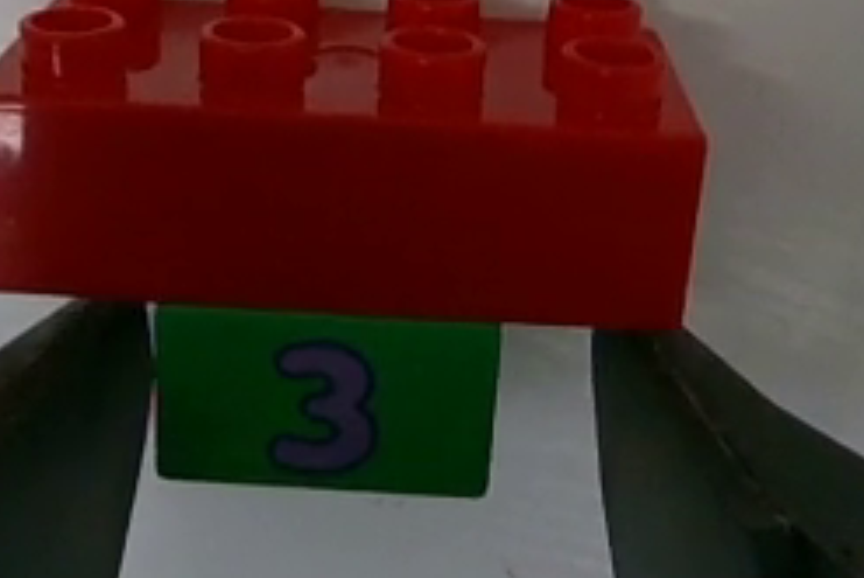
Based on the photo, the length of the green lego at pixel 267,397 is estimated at 3 centimeters.
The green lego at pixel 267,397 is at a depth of 13 centimeters.
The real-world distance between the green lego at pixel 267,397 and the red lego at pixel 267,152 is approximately 3 centimeters.
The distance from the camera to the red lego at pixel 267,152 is 11 centimeters.
